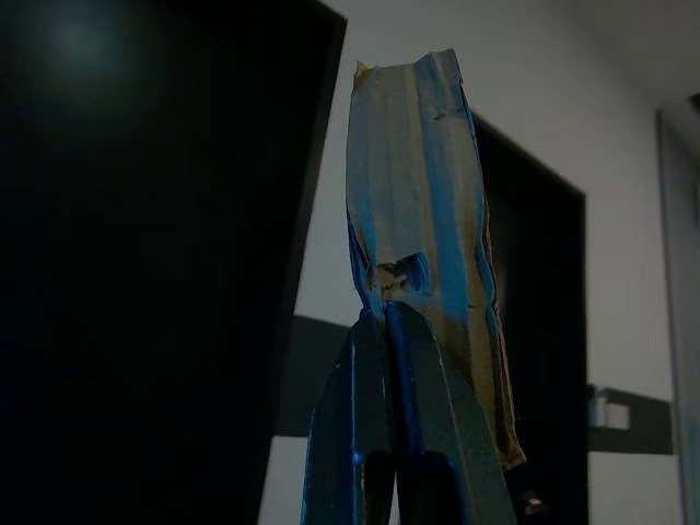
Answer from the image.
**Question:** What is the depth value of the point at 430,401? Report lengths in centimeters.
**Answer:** roughly 7.1cm

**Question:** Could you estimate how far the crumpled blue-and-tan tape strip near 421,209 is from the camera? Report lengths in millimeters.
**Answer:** roughly 126mm

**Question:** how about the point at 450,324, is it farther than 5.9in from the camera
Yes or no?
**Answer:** no

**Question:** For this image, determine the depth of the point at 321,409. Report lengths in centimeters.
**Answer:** roughly 7.6cm

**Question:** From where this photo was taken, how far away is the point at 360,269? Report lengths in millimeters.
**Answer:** roughly 129mm

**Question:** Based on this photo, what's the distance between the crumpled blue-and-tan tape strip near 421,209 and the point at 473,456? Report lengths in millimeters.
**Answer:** roughly 74mm

